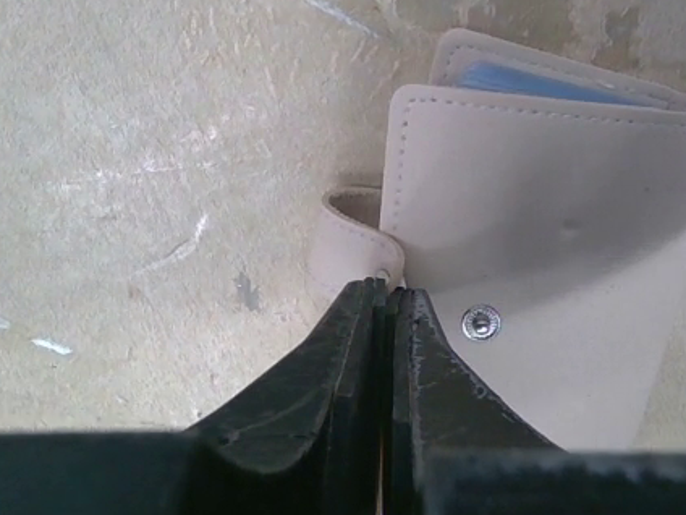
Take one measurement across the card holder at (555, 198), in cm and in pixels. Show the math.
Physical size ≈ 8.0 cm
Edge pixels: (373, 186), (682, 289)
Apparent size = √((682 − 373)² + (289 − 186)²) = 326 px
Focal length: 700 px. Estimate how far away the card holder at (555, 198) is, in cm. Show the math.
Distance from the camera = focal length × physical size / apparent size = 700 × 8.0 / 326 = 17.2 cm
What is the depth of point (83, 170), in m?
0.170
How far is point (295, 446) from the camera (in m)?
0.067
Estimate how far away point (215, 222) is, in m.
0.176
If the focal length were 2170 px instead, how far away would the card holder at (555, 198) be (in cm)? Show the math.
Distance from the camera = focal length × physical size / apparent size = 2170 × 8.0 / 326 = 53.3 cm
